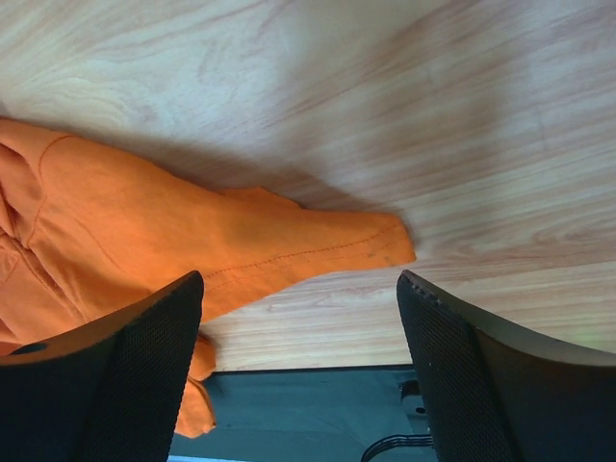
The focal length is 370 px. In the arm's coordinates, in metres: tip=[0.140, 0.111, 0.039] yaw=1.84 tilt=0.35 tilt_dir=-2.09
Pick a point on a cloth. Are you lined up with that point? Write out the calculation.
Cloth: at (101, 226)
Going straight down, the gripper lands at: (310, 254)
Gap right in the picture ≈ -0.095 m
Gap up in the picture ≈ 0.006 m
Picture right, in the arm's axes = (cos(yaw), sin(yaw)) = (cos(1.84), sin(1.84)) = (-0.266, 0.964)
Picture up, in the arm's axes = (-sin(yaw), cos(yaw)) = (-0.964, -0.266)
Move = gap right * picture right + gap up * picture up = -0.095 * (-0.266, 0.964) + 0.006 * (-0.964, -0.266) = (0.019, -0.093) m
Goal = tip + move = (0.140, 0.111) + (0.019, -0.093) = (0.159, 0.018) m
Length of the move = sqrt(0.019^2 + (-0.093)^2) = 0.095 m
Lined up (within 0.02 m)? 0.095 >= 0.02, so no
